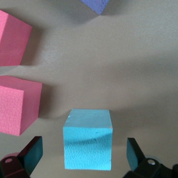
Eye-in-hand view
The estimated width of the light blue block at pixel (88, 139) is 2.3 inches.
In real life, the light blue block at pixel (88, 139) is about 3.2 inches long.
